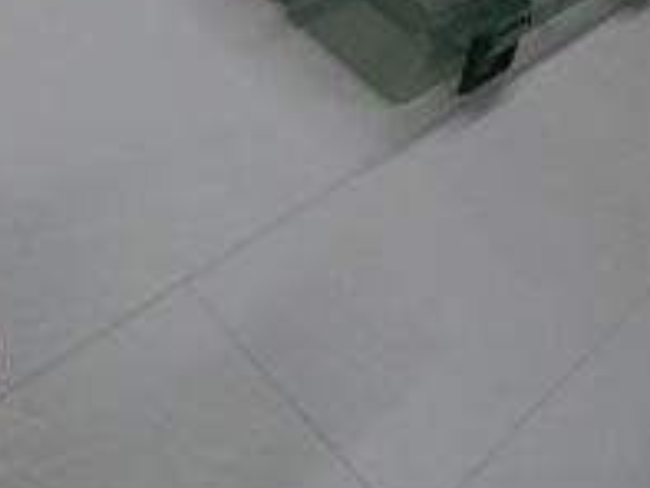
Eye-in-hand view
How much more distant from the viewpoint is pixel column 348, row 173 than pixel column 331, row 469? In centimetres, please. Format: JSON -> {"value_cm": 6.0}
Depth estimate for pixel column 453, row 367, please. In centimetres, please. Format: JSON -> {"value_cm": 20.7}
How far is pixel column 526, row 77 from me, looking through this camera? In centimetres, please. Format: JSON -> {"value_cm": 28.9}
